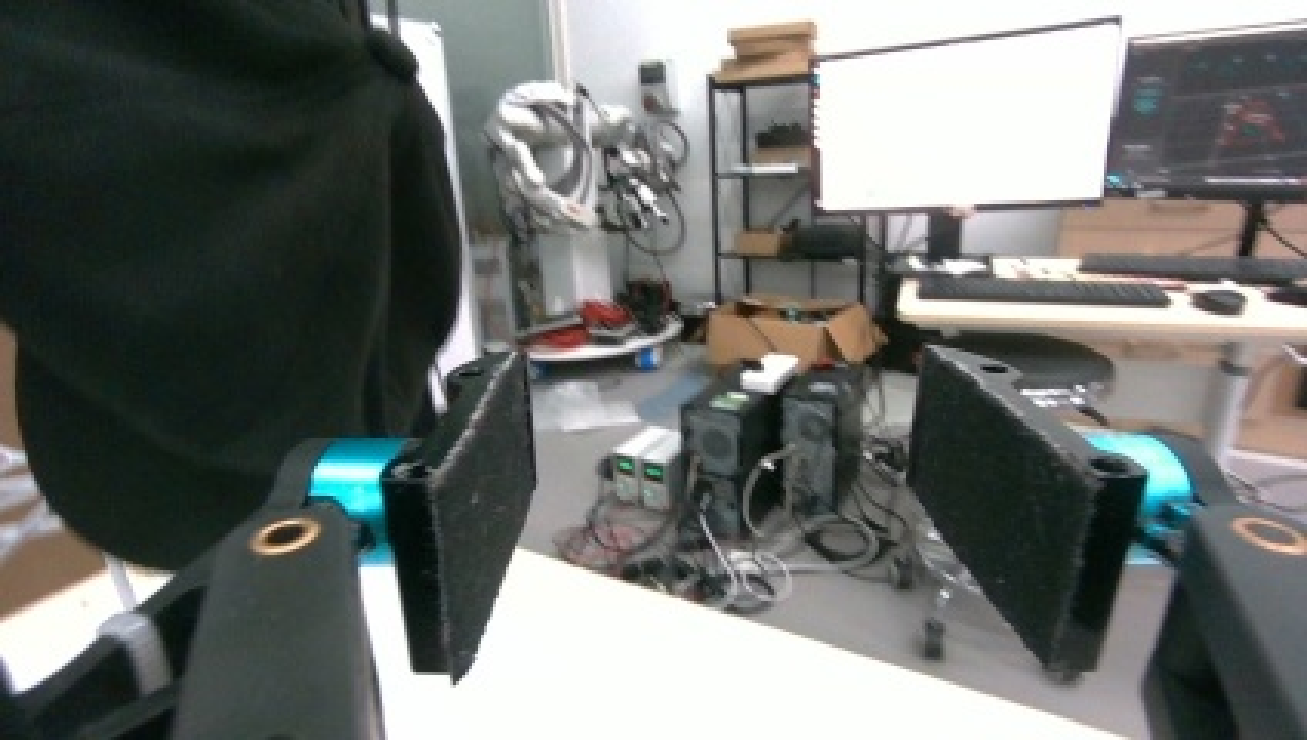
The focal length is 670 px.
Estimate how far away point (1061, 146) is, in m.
1.389
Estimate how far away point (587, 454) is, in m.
2.239
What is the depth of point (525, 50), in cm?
339.9
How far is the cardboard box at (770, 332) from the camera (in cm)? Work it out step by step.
Real span ≈ 69.0 cm
Opposite edges: (709, 329), (881, 340)
Span in pixels = √((881 - 709)² + (340 - 329)²) = 172 px
Depth = focal length × real span / span in pixels = 670 × 69.0 / 172 = 268.8 cm
